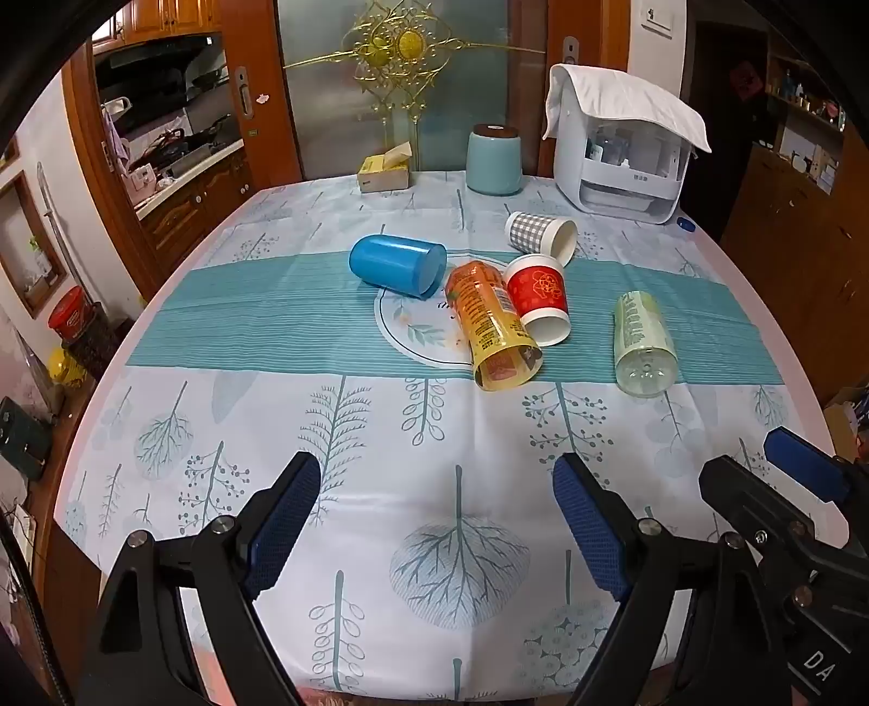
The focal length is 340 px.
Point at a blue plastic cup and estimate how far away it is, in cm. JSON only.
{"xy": [405, 265], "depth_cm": 34.8}
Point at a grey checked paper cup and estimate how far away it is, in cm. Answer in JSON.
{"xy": [550, 236], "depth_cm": 38.1}
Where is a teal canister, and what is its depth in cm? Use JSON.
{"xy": [493, 170], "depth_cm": 54.4}
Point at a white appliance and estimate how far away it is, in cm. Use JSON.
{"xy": [625, 136], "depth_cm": 41.4}
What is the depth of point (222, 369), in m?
0.331
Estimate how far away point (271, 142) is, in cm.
63.2
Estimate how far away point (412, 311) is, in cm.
37.5
